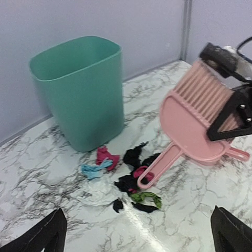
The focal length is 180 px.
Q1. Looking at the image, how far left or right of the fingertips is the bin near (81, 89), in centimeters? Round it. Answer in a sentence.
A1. The side offset from the fingertips to the bin near (81, 89) works out to 11cm left.

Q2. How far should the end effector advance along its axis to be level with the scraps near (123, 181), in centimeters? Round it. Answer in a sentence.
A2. To be level with the scraps near (123, 181), the gripper must still advance 26cm.

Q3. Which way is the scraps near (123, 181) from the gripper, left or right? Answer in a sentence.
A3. From the hand's current position, the scraps near (123, 181) is to the left.

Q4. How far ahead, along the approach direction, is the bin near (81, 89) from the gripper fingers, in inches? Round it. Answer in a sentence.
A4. Counting only the direction the gripper points, the bin near (81, 89) is ahead of the jaw tips by 11in.

